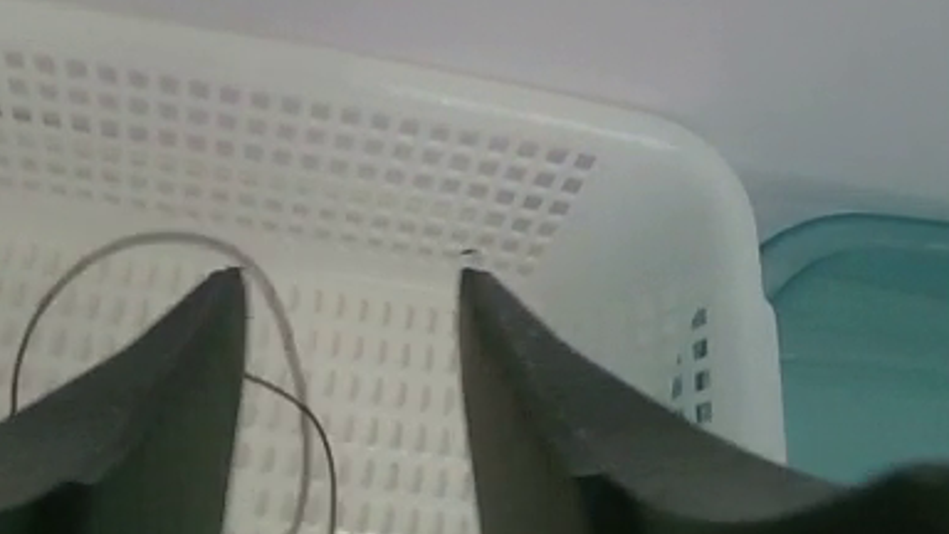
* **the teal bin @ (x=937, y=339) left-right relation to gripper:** right
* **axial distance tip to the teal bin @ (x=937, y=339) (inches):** 4.9
